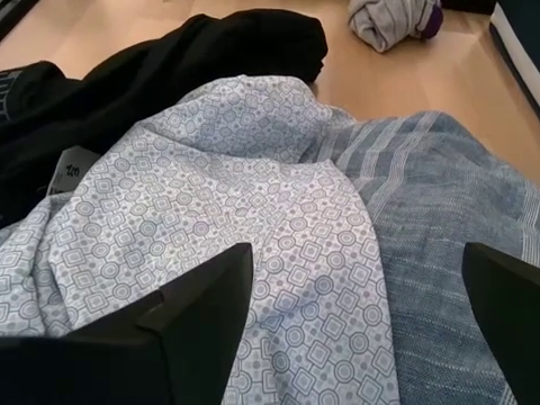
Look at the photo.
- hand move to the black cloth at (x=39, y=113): 17.0 cm left, then 3.0 cm up, then 11.1 cm forward.
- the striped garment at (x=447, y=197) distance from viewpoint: 16.6 cm.
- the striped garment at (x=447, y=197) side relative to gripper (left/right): Right.
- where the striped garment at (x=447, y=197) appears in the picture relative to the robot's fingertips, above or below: Above.
